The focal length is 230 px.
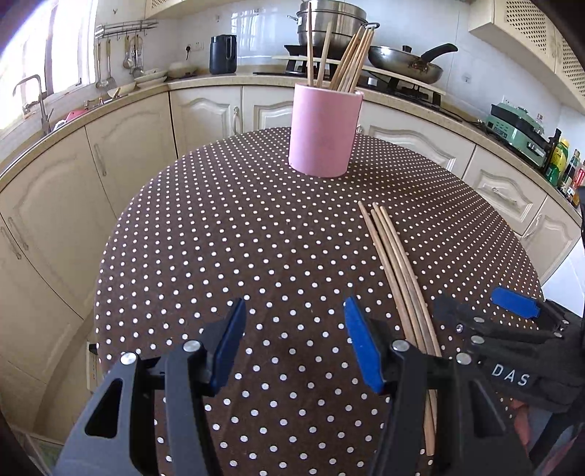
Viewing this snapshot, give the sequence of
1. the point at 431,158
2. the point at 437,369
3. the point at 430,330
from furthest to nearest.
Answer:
the point at 431,158 → the point at 430,330 → the point at 437,369

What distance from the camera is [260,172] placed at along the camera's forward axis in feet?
0.89

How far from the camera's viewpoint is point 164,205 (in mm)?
211

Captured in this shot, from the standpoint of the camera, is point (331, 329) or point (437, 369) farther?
point (331, 329)

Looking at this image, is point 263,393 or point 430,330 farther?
point 430,330

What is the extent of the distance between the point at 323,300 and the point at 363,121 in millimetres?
650

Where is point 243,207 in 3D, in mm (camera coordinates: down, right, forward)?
(-37, -51, 217)

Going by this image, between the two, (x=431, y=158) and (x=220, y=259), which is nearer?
(x=220, y=259)

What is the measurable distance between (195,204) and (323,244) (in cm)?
13.6

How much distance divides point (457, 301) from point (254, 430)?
0.605ft

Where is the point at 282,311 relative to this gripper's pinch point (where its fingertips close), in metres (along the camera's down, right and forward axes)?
(0.009, -0.008, 0.013)

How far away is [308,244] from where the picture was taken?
18.9 centimetres

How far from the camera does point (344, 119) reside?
0.22 m

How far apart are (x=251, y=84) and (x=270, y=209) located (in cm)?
67.9

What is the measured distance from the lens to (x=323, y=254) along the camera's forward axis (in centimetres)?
18.2

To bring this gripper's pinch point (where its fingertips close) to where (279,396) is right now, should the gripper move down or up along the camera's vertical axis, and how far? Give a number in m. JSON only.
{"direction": "down", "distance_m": 0.049}

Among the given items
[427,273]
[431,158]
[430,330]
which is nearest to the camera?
[430,330]

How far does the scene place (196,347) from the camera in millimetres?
72

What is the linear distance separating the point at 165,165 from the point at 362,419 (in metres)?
1.17

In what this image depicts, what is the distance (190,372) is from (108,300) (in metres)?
0.13

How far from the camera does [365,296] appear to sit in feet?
0.51

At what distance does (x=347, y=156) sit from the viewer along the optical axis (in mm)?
267

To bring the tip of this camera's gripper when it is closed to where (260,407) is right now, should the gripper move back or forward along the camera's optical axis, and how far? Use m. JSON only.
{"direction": "back", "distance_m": 0.032}

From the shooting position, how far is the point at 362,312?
10.3cm

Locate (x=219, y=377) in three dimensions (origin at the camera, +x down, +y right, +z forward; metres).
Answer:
(0.048, -0.027, 0.068)

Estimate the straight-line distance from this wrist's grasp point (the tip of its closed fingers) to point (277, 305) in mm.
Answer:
20

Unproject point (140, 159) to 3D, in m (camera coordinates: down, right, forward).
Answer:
(-0.371, -0.668, 0.759)
